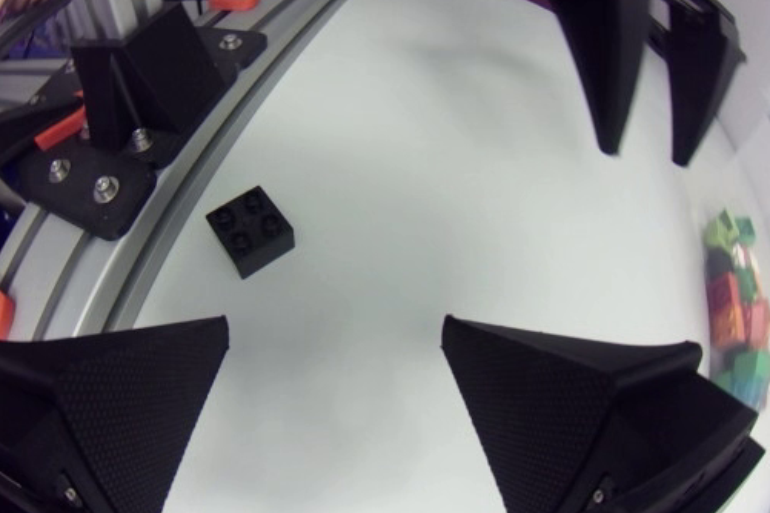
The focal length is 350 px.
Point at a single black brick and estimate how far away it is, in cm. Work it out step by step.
Position in the image: (251, 228)
Endpoints: (233, 198), (271, 260)
Size in pixels = √((271 − 233)² + (260 − 198)²) = 73 px
Actual size ≈ 3.6 cm
Depth = focal length × actual size ÷ size in pixels = 350 × 3.6 ÷ 73 = 17.3 cm
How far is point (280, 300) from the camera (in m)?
0.16
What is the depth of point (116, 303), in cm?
13.8
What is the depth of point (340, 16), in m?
0.30
